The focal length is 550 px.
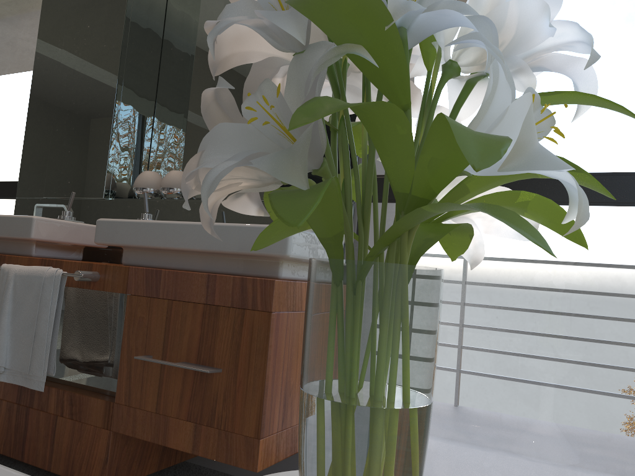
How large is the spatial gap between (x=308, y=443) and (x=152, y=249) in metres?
1.33

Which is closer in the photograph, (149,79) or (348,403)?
(348,403)

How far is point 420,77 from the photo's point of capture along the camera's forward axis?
4.15 metres

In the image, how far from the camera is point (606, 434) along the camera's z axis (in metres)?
6.16

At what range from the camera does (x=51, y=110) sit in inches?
103

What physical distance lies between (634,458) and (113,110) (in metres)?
6.26

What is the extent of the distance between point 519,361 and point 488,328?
122 inches

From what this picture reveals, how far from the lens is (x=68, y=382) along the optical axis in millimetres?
1775

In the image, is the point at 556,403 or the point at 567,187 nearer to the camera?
the point at 567,187

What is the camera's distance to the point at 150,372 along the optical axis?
1562 millimetres

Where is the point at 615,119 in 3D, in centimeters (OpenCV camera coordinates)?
(207, -79, 382)

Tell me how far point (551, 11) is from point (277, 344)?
107 cm

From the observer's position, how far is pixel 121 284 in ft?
5.42

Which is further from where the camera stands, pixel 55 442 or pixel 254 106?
pixel 55 442

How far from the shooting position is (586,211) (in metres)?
0.44

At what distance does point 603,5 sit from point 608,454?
4.76m

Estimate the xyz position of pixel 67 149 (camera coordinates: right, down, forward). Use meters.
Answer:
(-1.14, -0.38, 2.51)

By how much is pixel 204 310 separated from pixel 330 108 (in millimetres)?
1190

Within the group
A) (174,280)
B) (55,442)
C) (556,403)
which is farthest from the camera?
(556,403)

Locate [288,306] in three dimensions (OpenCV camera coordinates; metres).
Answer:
(-0.08, 0.20, 1.47)

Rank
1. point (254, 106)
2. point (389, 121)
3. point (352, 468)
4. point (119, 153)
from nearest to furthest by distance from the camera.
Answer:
1. point (389, 121)
2. point (352, 468)
3. point (254, 106)
4. point (119, 153)

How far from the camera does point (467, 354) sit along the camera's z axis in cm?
371

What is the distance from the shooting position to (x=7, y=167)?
4.83 meters
